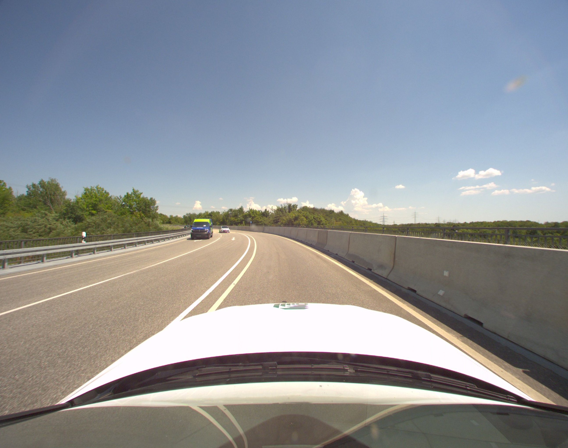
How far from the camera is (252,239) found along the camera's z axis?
2280cm

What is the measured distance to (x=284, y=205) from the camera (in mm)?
57231

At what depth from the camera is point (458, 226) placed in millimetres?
7096

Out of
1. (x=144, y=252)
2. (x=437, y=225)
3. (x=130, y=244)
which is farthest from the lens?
(x=130, y=244)

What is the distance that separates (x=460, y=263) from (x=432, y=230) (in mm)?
5638

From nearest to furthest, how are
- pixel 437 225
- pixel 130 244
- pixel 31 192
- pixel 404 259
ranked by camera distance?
pixel 404 259
pixel 437 225
pixel 130 244
pixel 31 192

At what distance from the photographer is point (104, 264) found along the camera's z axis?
914 cm

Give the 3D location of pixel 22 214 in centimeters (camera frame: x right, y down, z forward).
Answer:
(-6308, -194, 5053)

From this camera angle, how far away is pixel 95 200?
52044 millimetres

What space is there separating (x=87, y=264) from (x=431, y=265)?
1251 centimetres

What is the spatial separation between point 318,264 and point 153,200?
54.5 m

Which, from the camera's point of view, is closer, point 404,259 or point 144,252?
point 404,259

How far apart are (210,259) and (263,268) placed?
367 cm

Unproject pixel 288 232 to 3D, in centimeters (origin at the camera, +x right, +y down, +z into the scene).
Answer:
(8, 114, 2600)

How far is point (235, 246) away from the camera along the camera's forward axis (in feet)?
51.6

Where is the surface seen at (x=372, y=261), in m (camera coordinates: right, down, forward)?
(2.64, 1.20, 6.63)

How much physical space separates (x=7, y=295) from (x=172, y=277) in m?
3.42

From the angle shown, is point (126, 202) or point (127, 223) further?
point (126, 202)

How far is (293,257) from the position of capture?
9814 millimetres

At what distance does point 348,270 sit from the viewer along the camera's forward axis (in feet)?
22.6

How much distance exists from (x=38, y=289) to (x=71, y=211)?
59.2 meters

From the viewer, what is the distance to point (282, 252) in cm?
1170
